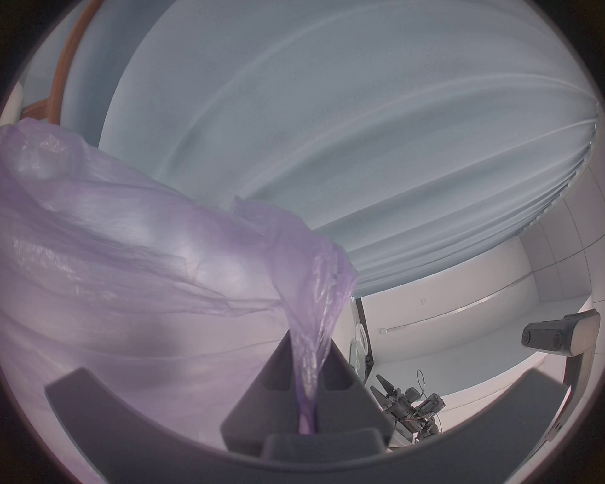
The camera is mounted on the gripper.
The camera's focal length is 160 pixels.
the spot at pixel column 233, row 112 z-depth - 6.5 inches
distance between the spot at pixel column 291, row 100 and the spot at pixel column 430, row 129 - 9.5 inches
the spot at pixel column 430, row 129 depth estimate - 7.9 inches
the spot at pixel column 440, row 189 vs the spot at pixel column 202, row 151 depth delta - 5.6 inches
the spot at pixel column 370, row 163 depth - 9.9 inches
the spot at pixel column 407, row 317 z-depth - 70.8 inches
